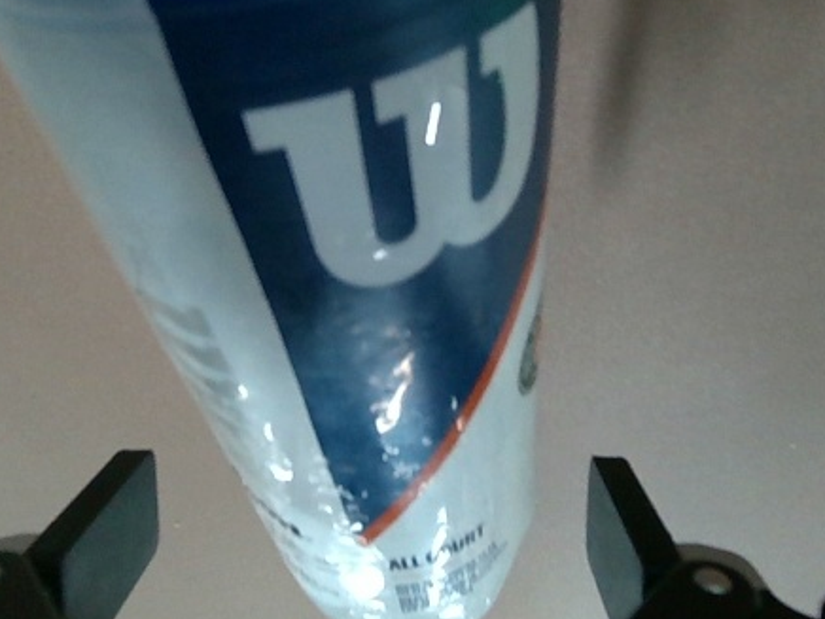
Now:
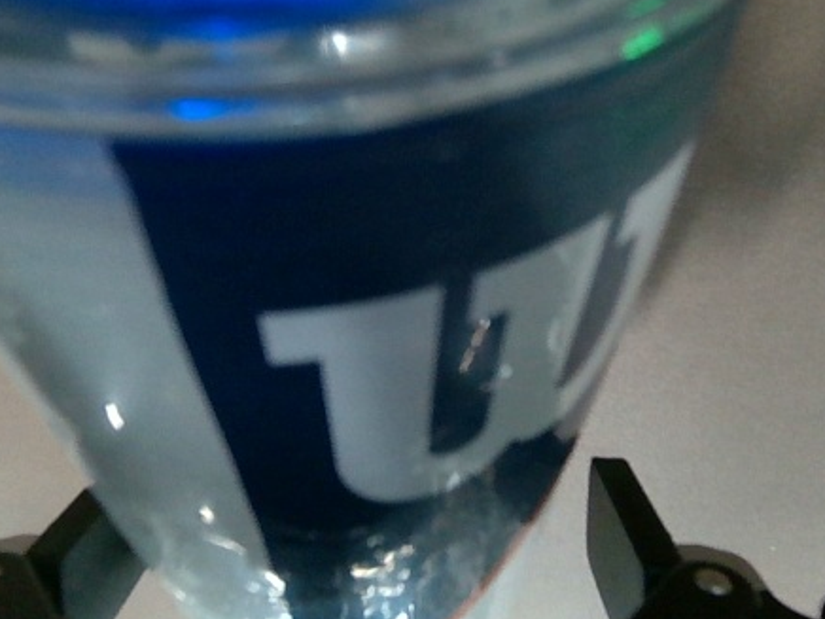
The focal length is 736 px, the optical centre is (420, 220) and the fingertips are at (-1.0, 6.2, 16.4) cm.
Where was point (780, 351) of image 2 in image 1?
[758, 220]
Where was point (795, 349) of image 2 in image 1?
[772, 218]
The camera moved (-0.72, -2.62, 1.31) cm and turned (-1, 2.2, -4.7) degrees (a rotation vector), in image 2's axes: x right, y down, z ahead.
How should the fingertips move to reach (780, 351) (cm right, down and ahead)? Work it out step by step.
Match in image 1: (758, 220)
Lens distortion: small
Corrected for the turn = (758, 220) rotated by (1, -2.2, 4.7) degrees = (724, 233)
Shift in y = 233 − 351 = -118 px
Pixels from centre = 233 − 220 = 13 px
Depth = (focal length × move down − pixels from centre × move ahead) ÷ shift = (736 × (-2.62) − 13 × 1.31) ÷ (-118) = (-1928.32 − 17.03) ÷ (-118) = -1945.35 ÷ (-118) = 16.5 cm
Right of the camera = (x − centre x) × depth ÷ focal length = (780 − 420) × 16.5 ÷ 736 = 8.1 cm
Down from the camera = (y − centre y) × depth ÷ focal length = (351 − 220) × 16.5 ÷ 736 = 2.9 cm
From the fingertips = (right, down, depth) − fingertips = (8.1, 2.9, 16.5) − (-1.0, 6.2, 16.4) = (9.1, -3.3, 0.1) cm
Between the fingers? no
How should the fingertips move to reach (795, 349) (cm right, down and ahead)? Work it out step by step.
Match in image 1: (772, 218)
Lens distortion: small
Corrected for the turn = (772, 218) rotated by (1, -2.2, 4.7) degrees = (737, 233)
Shift in y = 233 − 349 = -116 px
Pixels from centre = 233 − 220 = 13 px
Depth = (focal length × move down − pixels from centre × move ahead) ÷ shift = (736 × (-2.62) − 13 × 1.31) ÷ (-116) = (-1928.32 − 17.03) ÷ (-116) = -1945.35 ÷ (-116) = 16.8 cm
Right of the camera = (x − centre x) × depth ÷ focal length = (795 − 420) × 16.8 ÷ 736 = 8.6 cm
Down from the camera = (y − centre y) × depth ÷ focal length = (349 − 220) × 16.8 ÷ 736 = 2.9 cm
From the fingertips = (right, down, depth) − fingertips = (8.6, 2.9, 16.8) − (-1.0, 6.2, 16.4) = (9.6, -3.3, 0.4) cm
Between the fingers? no
